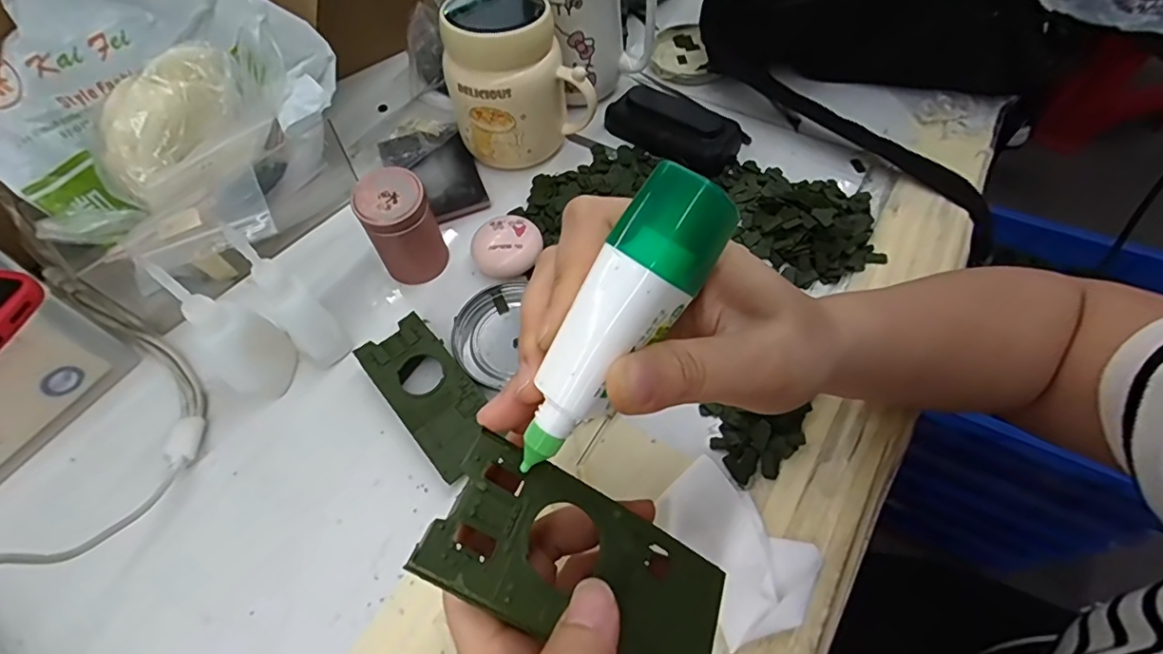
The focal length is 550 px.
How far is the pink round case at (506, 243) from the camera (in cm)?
38.1
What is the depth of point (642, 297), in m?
0.15
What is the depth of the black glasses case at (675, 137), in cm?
44.2
